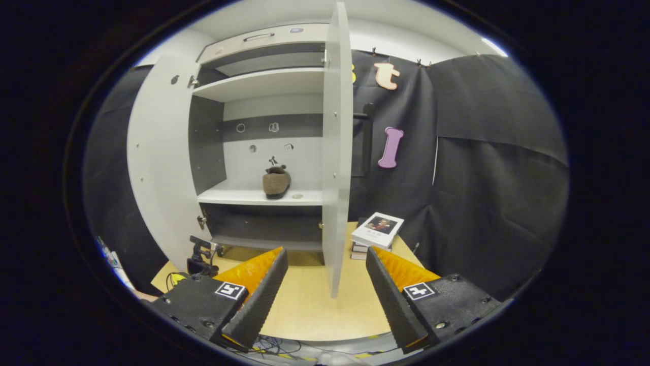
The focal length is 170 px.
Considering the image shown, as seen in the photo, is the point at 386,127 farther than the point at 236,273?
Yes

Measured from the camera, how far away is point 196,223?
1.412 ft

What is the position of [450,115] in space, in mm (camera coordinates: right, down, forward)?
(797, -517, 708)

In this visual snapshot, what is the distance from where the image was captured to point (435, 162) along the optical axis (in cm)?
94.5

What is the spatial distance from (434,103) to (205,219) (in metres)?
1.493

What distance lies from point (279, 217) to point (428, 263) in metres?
1.163

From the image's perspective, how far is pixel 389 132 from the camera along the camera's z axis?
3.071 ft

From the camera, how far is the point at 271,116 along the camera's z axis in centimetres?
64.9

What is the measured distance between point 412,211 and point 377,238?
1.896ft

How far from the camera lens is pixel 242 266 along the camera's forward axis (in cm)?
9.9

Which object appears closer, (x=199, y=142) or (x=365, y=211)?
(x=199, y=142)

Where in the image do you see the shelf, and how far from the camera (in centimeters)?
(243,195), 52.0 centimeters

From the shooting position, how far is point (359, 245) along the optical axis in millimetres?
686

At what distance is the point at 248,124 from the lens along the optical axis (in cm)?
64.9

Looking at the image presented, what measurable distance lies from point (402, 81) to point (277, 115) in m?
0.910

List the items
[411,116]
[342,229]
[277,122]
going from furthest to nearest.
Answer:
[411,116] > [277,122] > [342,229]

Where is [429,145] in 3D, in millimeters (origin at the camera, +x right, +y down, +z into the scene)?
(704, -314, 909)

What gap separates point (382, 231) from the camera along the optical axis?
70.6 cm
